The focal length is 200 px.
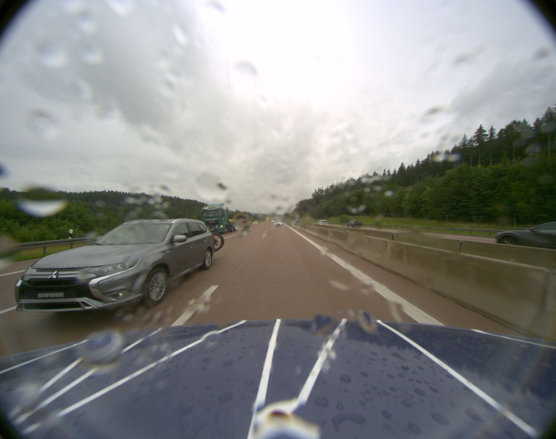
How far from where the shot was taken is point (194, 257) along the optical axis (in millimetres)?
5300

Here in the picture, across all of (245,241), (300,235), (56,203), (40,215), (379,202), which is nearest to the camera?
(245,241)

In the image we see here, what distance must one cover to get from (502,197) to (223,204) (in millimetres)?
42989

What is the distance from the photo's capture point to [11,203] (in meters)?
23.9

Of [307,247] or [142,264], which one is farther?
[307,247]

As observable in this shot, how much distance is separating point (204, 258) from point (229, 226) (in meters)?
20.3

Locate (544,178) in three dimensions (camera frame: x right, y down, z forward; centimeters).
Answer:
(3708, -602, 2730)

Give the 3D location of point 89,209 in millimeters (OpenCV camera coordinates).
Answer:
(-31019, -2012, 31958)

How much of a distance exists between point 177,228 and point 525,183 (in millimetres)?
45745

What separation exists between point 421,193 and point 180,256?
5849 cm

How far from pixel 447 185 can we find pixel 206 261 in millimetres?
49623

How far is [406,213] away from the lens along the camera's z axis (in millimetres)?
53181

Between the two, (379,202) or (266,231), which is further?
(379,202)

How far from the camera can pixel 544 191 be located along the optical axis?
26972mm

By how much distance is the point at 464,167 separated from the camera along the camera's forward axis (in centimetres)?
3802

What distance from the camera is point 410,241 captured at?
26.7 ft

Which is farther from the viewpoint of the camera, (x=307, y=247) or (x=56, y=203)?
(x=56, y=203)

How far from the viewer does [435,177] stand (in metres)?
43.6

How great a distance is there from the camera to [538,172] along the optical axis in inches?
1110

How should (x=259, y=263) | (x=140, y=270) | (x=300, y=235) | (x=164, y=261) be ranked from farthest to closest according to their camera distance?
(x=300, y=235) > (x=259, y=263) > (x=164, y=261) > (x=140, y=270)

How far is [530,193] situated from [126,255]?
45.9 metres

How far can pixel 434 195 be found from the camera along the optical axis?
141 feet

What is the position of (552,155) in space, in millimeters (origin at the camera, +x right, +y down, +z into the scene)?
(39682, -9597, 28393)
